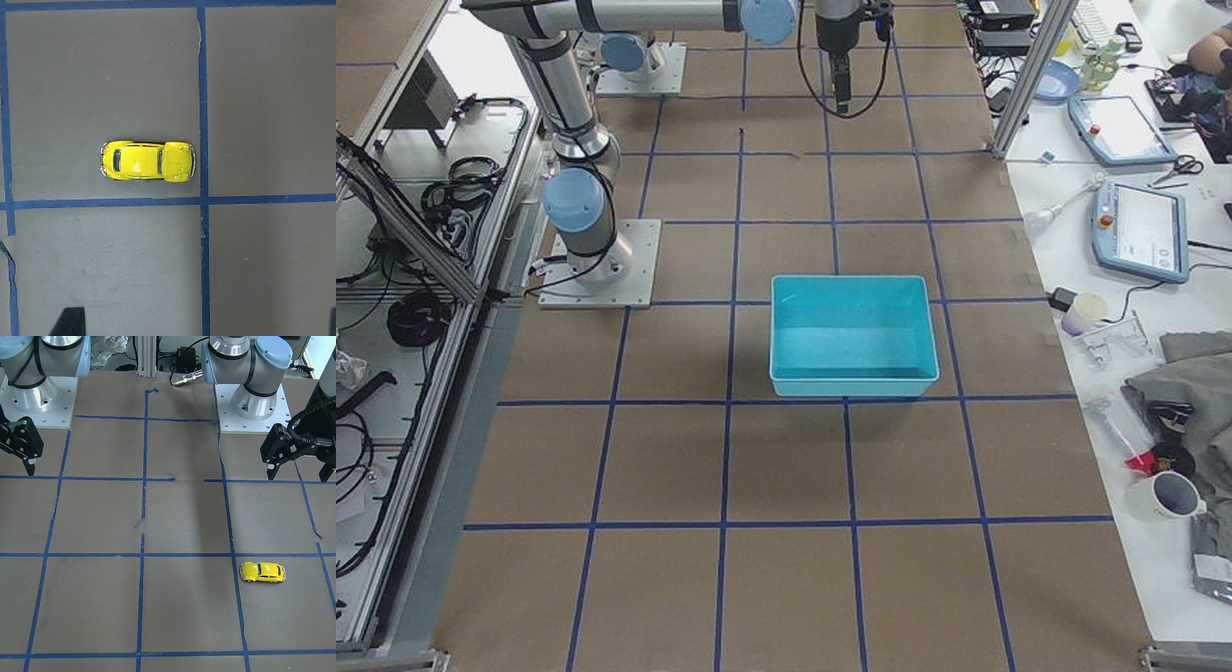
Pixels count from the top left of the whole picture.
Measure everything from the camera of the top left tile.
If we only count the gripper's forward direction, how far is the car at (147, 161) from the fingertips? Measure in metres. That'd be 0.316 m.
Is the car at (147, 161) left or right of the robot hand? My answer: left.
